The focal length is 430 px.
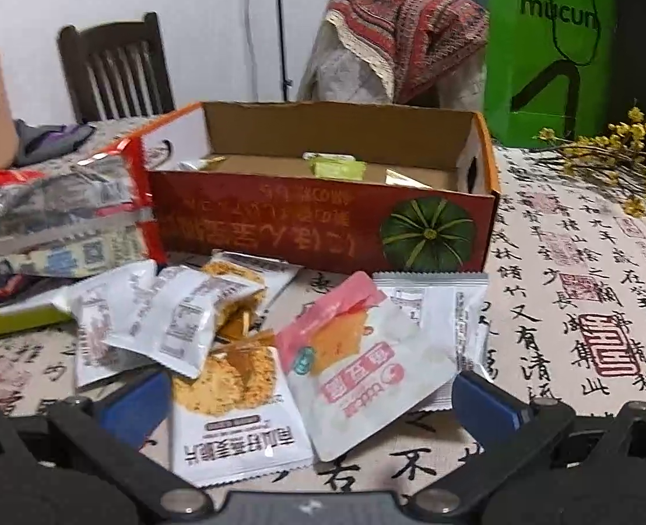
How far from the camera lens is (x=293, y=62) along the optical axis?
1.72 meters

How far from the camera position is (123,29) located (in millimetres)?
985

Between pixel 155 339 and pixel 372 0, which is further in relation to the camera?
pixel 372 0

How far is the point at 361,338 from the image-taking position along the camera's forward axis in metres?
0.21

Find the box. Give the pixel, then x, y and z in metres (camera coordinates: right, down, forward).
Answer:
(323,224), at (0.001, -0.024, 0.278)

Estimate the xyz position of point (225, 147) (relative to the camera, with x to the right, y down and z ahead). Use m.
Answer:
(-0.121, -0.144, 0.518)

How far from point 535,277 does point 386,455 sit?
18.4cm

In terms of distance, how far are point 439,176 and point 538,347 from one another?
25.6cm

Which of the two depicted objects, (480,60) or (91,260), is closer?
(91,260)

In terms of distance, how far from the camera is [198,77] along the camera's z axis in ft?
4.90

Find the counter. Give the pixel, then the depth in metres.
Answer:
(603, 317), 0.246 metres

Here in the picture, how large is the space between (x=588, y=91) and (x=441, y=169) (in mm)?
283

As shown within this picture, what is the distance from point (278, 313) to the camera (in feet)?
0.88

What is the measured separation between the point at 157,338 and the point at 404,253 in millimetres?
157

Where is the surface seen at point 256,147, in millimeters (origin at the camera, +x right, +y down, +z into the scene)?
(-80, -139, 508)

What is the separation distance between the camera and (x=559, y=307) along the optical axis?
0.848 ft

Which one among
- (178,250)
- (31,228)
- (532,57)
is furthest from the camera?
(532,57)

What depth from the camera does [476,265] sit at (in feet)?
0.86

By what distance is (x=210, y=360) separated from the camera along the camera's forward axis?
210 mm
